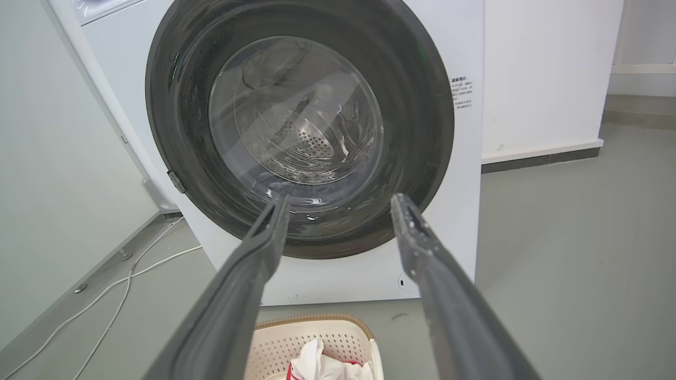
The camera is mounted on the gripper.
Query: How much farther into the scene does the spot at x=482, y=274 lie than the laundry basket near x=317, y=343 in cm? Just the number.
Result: 16.3
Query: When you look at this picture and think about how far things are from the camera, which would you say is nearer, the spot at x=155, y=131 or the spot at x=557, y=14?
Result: spot at x=155, y=131
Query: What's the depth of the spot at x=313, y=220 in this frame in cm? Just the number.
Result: 51.0
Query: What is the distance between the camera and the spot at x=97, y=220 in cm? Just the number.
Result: 103.8
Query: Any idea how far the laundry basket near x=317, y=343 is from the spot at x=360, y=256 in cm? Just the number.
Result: 19.6
